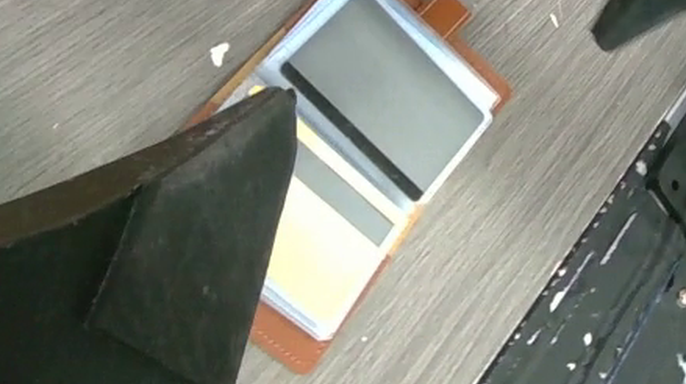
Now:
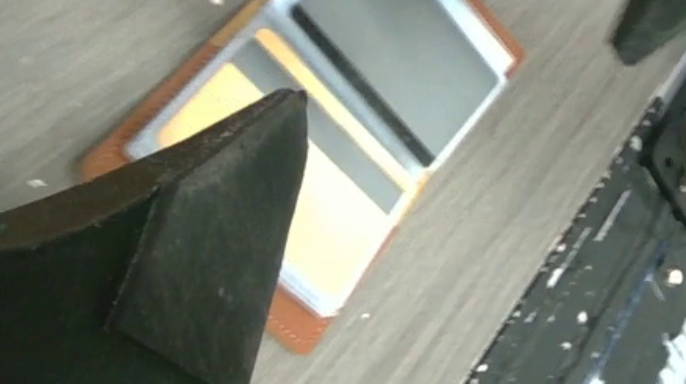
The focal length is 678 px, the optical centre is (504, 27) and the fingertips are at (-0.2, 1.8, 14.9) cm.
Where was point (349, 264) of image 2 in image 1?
[343, 291]
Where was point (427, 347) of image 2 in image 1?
[426, 367]
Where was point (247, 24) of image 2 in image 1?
[243, 82]
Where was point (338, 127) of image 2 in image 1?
[327, 168]
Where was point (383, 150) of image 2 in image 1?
[372, 187]
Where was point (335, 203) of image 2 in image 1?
[325, 237]
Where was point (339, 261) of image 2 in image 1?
[333, 289]
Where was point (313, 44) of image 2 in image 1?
[302, 95]
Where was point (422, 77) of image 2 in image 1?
[408, 118]
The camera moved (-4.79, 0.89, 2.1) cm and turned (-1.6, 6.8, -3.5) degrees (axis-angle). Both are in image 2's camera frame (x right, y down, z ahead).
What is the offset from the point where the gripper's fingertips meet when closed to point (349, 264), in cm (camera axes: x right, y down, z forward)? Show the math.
Match in image 1: (343, 291)
Lens distortion: small
Corrected for the turn = (343, 291) rotated by (1.6, -6.8, 3.5) degrees = (241, 266)
Shift in x = 241 - 349 = -108 px
Pixels from centre = 241 - 504 = -263 px
Depth = (focal length * move right - pixels from centre * move ahead) / shift = (678 * (-4.79) - (-263) * 2.1) / (-108) = (-3247.62 - (-552.3)) / (-108) = -2695.32 / (-108) = 25.0 cm
Right of the camera = (x - centre x) * depth / focal length = (349 - 504) * 25.0 / 678 = -5.7 cm
Down from the camera = (y - centre y) * depth / focal length = (264 - 27) * 25.0 / 678 = 8.7 cm
Offset = (right, down, depth) - fingertips = (-5.7, 8.7, 25.0) - (-0.2, 1.8, 14.9) = (-5.5, 6.9, 10.1) cm
If I closed now, would that point be between the fingertips? no
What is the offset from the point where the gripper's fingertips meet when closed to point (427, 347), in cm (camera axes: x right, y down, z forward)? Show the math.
Match in image 1: (426, 367)
Lens distortion: small
Corrected for the turn = (426, 367) rotated by (1.6, -6.8, 3.5) degrees = (324, 343)
Shift in x = 324 - 427 = -103 px
Pixels from centre = 324 - 504 = -180 px
Depth = (focal length * move right - pixels from centre * move ahead) / shift = (678 * (-4.79) - (-180) * 2.1) / (-103) = (-3247.62 - (-378)) / (-103) = -2869.62 / (-103) = 27.9 cm
Right of the camera = (x - centre x) * depth / focal length = (427 - 504) * 27.9 / 678 = -3.2 cm
Down from the camera = (y - centre y) * depth / focal length = (347 - 27) * 27.9 / 678 = 13.2 cm
Offset = (right, down, depth) - fingertips = (-3.2, 13.2, 27.9) - (-0.2, 1.8, 14.9) = (-3.0, 11.4, 13.0) cm
If I closed now, would that point be between the fingertips? no
